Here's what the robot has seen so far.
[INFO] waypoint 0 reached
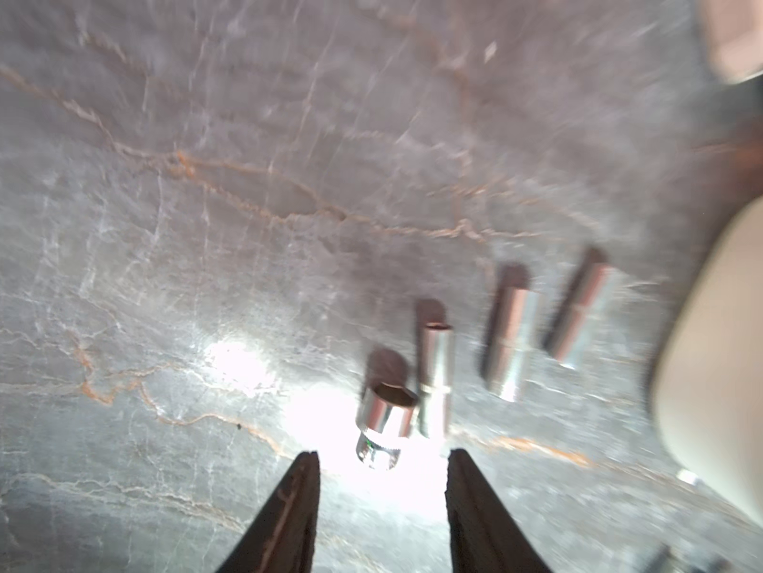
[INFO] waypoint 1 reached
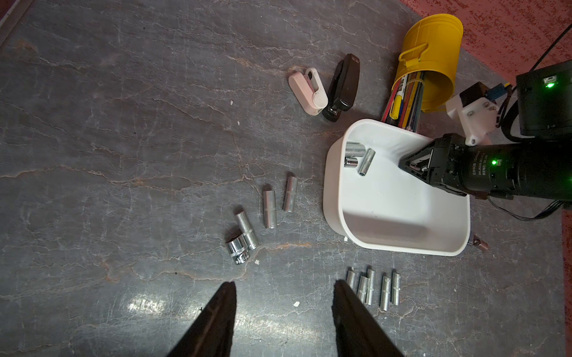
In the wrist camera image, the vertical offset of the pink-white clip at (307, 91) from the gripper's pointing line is 5.9 cm up.
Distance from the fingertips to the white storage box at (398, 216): 33.0 cm.
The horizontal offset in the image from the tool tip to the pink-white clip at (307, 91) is 3.6 cm right.
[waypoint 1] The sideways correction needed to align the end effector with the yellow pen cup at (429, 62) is 23.4 cm right.
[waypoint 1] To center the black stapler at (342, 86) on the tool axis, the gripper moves 8.9 cm right and 6.6 cm up.
